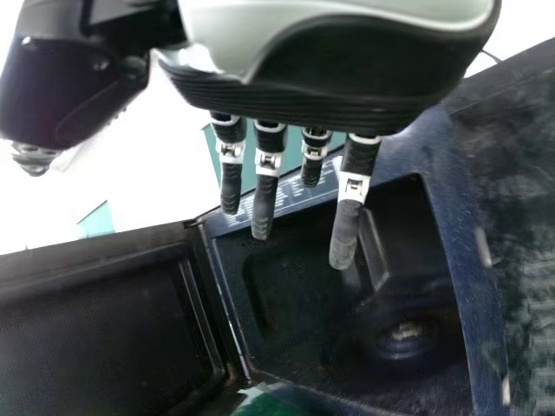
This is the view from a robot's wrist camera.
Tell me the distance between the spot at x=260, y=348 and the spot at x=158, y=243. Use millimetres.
173 mm
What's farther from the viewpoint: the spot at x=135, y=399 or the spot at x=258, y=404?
the spot at x=258, y=404
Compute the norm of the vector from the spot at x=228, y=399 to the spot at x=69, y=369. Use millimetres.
201 mm
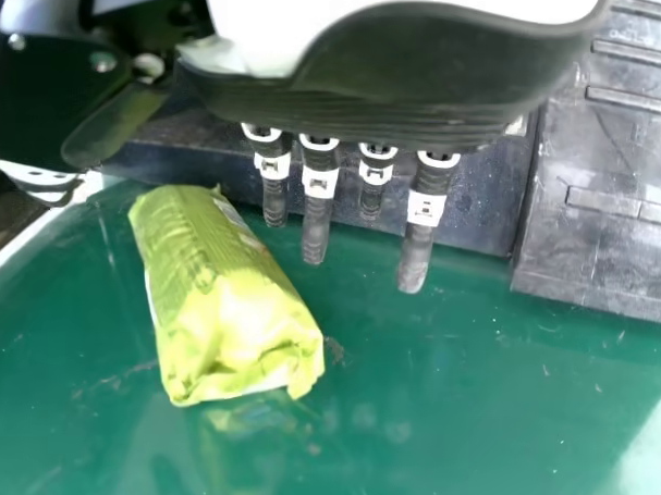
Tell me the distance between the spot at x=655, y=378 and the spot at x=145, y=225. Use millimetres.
247 mm
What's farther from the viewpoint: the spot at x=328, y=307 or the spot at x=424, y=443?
the spot at x=328, y=307
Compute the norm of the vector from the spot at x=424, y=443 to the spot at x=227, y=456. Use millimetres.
66 mm
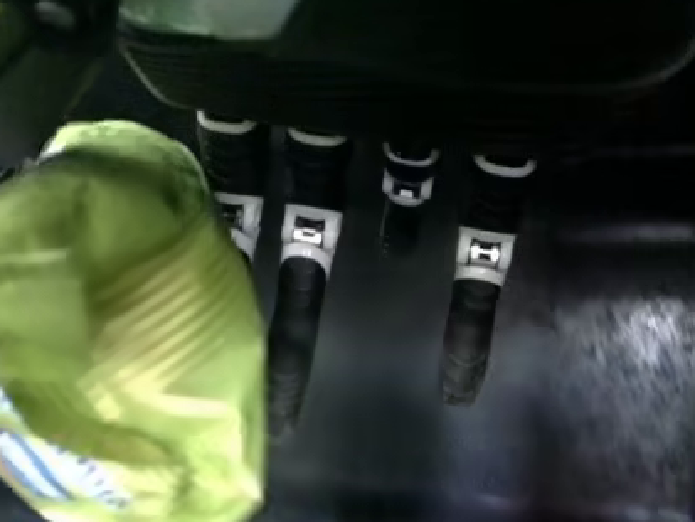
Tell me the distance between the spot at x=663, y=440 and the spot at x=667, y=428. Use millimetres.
5 mm
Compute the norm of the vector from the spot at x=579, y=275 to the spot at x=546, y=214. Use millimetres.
32 mm
